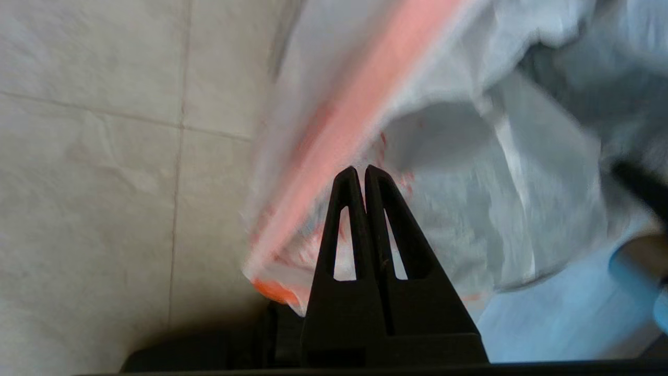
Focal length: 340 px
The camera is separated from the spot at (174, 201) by 48.2 cm.
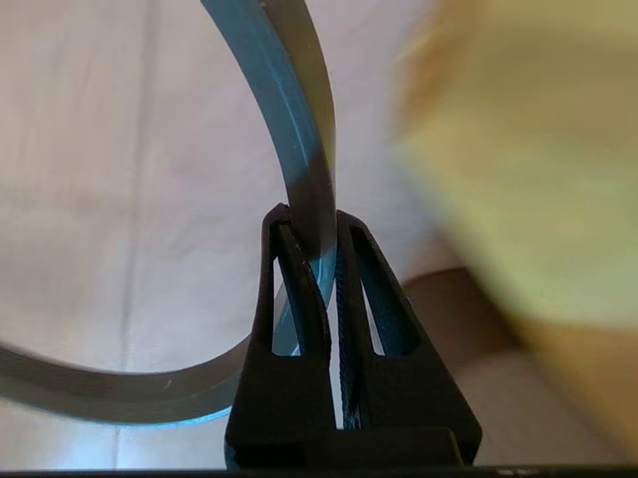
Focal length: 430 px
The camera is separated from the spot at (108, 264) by 28.5 cm.
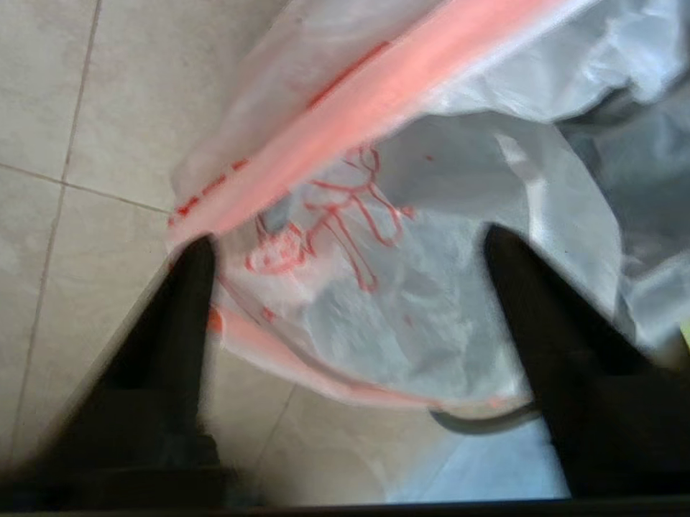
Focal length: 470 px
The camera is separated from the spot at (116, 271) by 45.8 cm.
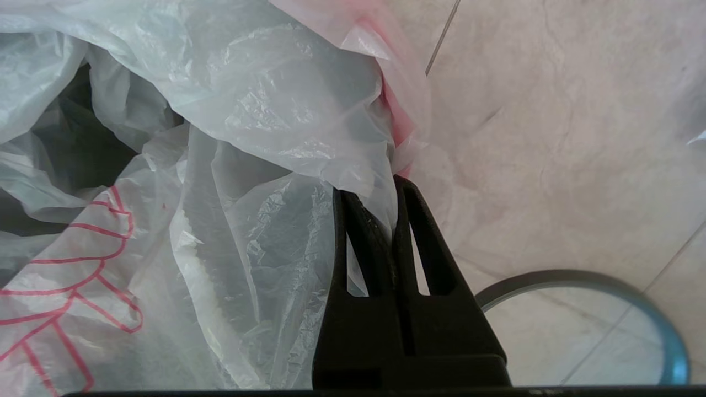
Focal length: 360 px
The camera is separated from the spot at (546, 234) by 36.4 cm.
